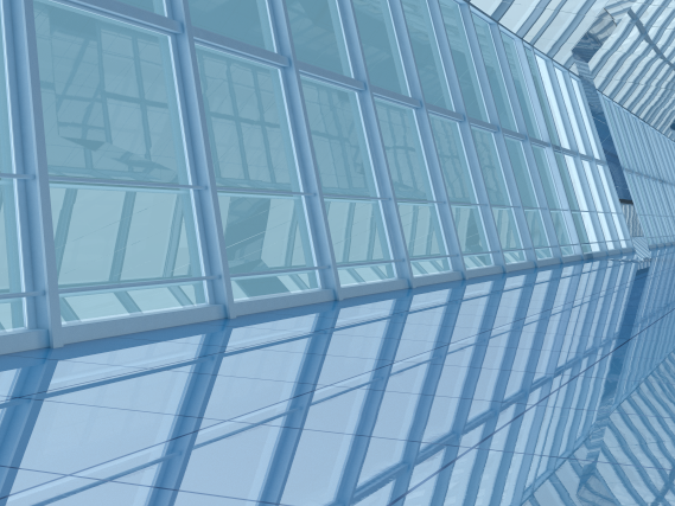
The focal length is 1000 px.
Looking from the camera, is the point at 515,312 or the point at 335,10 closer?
the point at 515,312

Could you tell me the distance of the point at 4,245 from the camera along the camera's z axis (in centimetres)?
4539

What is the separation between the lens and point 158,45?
41183 mm

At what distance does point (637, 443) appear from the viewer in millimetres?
4200

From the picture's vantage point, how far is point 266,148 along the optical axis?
1409 inches

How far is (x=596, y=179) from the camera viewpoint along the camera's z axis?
21423 mm

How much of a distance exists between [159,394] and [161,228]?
35.1 metres

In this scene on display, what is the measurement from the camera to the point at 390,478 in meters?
3.64

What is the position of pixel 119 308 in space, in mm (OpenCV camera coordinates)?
(-8036, 1777, 41377)

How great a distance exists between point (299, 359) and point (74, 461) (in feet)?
8.24

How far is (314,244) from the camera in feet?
33.4

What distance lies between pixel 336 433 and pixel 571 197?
34203 mm

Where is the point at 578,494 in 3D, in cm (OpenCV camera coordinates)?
(74, 70, 347)

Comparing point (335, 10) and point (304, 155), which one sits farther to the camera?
point (335, 10)

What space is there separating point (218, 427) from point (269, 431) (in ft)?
0.69

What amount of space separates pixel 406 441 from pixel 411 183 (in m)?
27.2

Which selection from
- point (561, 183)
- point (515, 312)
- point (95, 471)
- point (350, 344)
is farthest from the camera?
point (561, 183)

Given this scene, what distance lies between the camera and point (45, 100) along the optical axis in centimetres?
4467

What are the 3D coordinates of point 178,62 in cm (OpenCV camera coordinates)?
(-134, -152, 851)

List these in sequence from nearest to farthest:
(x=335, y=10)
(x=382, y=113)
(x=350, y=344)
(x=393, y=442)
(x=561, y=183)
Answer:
(x=393, y=442) → (x=350, y=344) → (x=561, y=183) → (x=382, y=113) → (x=335, y=10)

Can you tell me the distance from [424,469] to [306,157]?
6739 millimetres

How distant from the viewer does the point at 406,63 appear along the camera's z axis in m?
14.1

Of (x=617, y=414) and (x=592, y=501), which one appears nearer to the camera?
(x=592, y=501)
